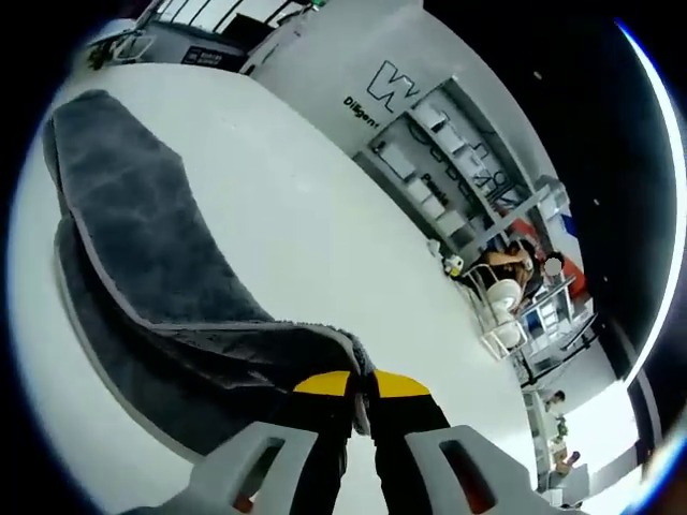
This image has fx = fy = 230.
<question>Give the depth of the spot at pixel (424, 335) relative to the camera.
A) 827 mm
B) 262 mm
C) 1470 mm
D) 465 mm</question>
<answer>D) 465 mm</answer>
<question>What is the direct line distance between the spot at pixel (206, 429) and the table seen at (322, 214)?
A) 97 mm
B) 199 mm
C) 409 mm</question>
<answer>C) 409 mm</answer>
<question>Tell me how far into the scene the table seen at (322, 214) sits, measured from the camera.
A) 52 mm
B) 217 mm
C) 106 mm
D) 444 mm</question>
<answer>D) 444 mm</answer>
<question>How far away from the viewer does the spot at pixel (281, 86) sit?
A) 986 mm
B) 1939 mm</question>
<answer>B) 1939 mm</answer>
